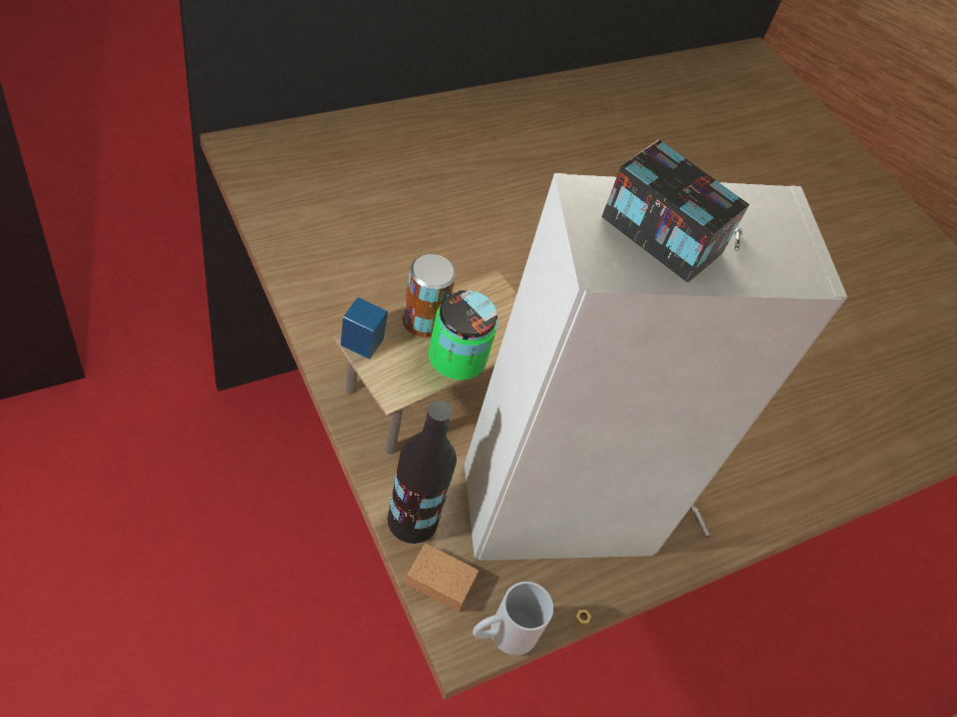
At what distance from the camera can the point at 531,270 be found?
3.571 ft

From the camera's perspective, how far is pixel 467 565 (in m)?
1.356

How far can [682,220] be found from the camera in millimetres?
899

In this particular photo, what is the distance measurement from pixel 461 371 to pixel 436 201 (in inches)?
21.46

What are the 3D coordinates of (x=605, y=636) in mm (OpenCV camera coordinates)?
(306, 670, 2292)

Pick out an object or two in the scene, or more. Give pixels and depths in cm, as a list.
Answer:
- block [363, 328]: 134.7 cm
- box [673, 210]: 90.0 cm

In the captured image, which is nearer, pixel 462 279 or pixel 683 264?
pixel 683 264

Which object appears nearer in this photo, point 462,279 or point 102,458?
point 462,279

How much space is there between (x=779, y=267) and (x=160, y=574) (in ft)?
5.627

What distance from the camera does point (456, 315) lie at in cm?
133.1

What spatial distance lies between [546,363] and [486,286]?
1.699 feet

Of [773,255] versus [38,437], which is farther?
[38,437]

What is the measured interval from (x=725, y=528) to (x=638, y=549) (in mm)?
168

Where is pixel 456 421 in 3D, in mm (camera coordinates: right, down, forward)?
(-36, 102, 1533)

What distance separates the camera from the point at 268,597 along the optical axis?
221.1cm

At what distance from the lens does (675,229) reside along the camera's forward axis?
0.911 metres

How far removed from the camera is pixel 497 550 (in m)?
1.374

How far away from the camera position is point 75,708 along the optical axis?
200.3 cm
